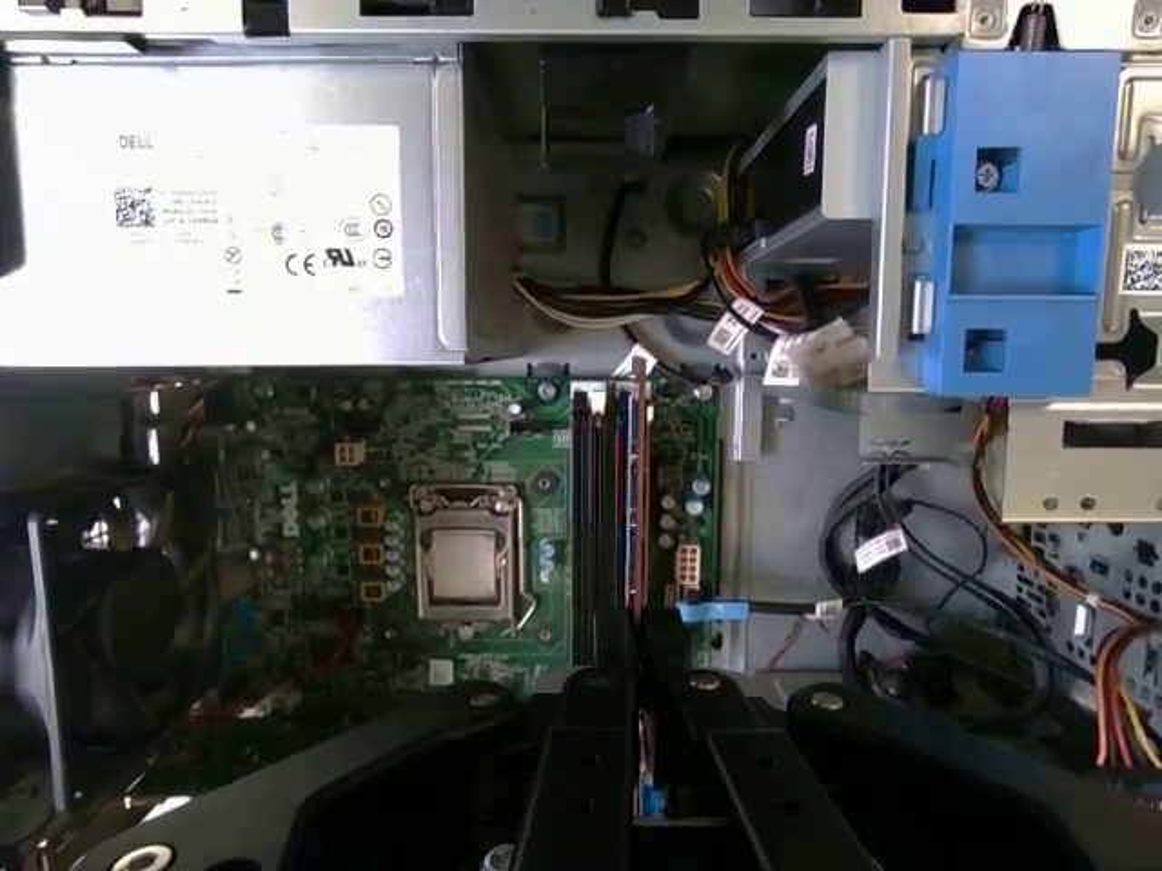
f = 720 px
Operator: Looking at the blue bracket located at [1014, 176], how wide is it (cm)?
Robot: 4.5 cm
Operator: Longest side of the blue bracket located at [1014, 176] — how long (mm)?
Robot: I'd say 81 mm.
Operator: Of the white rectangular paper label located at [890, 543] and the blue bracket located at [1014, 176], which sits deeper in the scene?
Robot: Farther: the white rectangular paper label
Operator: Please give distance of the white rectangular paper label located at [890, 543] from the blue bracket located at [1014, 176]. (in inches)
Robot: About 7.1 in.
